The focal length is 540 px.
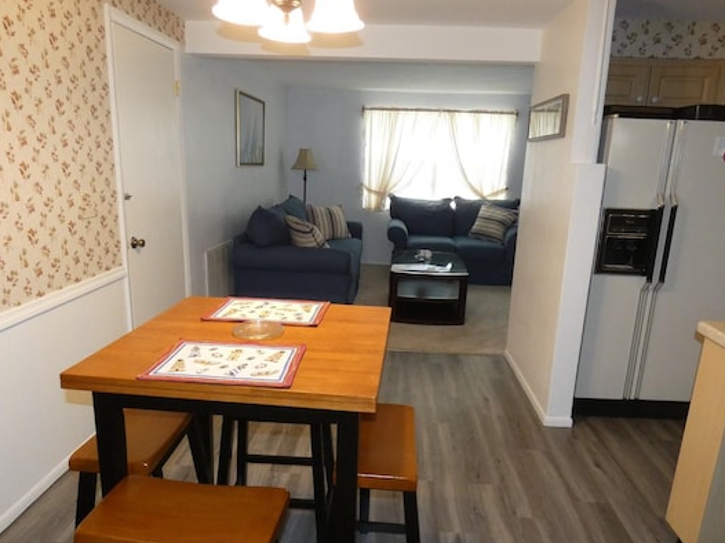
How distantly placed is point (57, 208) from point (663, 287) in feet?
9.81

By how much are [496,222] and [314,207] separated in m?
2.14

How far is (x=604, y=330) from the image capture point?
9.74 feet

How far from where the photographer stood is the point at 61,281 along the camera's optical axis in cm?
228

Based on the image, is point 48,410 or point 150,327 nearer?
point 150,327

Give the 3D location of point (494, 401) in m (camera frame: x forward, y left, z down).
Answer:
(3.21, -0.79, 0.78)

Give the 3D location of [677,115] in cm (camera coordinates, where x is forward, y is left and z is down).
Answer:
(291, -167, -83)

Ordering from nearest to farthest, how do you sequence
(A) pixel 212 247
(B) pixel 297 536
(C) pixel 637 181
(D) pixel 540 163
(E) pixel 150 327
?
(E) pixel 150 327 → (B) pixel 297 536 → (C) pixel 637 181 → (D) pixel 540 163 → (A) pixel 212 247

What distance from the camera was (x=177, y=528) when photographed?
115cm

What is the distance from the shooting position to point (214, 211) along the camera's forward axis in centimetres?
424

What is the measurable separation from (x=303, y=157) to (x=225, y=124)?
2304 mm

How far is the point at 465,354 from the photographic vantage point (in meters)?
3.96

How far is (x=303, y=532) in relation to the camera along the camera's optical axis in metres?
2.03

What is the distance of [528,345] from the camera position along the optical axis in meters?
3.39

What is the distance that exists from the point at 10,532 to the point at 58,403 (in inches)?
20.6

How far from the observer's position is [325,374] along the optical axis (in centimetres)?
130

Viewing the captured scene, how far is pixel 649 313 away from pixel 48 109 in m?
3.05

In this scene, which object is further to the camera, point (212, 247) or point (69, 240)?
point (212, 247)

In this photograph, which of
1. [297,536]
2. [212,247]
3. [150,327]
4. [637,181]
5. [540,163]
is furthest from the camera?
[212,247]

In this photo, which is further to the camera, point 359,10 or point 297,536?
point 359,10

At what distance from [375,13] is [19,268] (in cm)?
233

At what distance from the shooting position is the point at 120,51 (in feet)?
8.88

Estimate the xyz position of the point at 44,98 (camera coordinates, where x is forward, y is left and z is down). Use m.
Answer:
(2.15, 1.26, -0.68)
